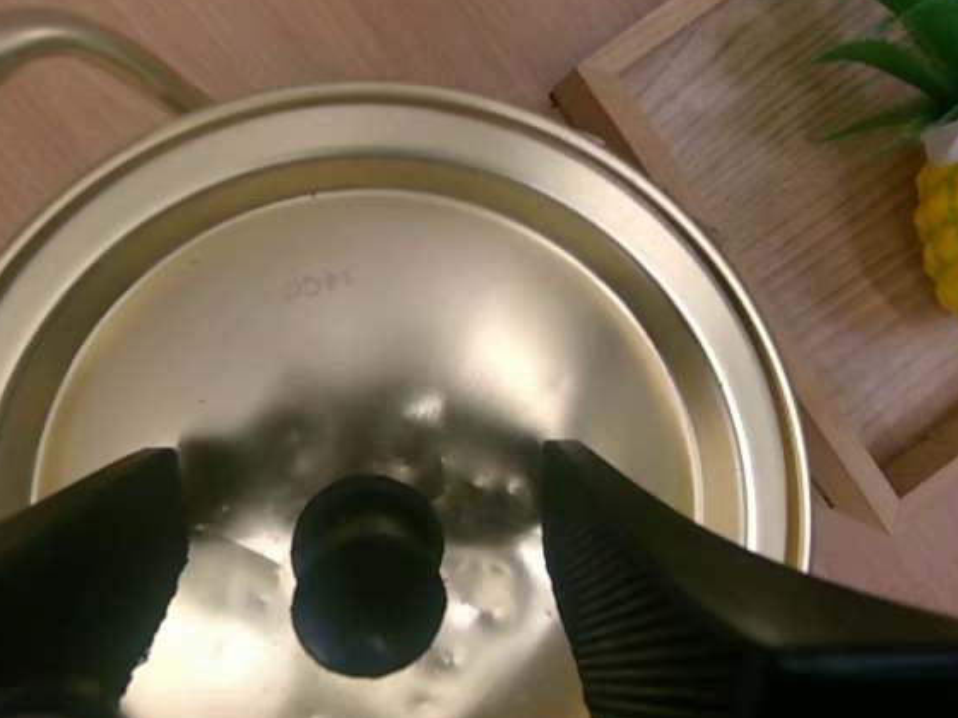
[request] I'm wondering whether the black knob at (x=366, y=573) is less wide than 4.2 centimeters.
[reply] yes
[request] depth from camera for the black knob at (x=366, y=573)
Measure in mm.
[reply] 99 millimeters
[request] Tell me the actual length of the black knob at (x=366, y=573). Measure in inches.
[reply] 1.3 inches
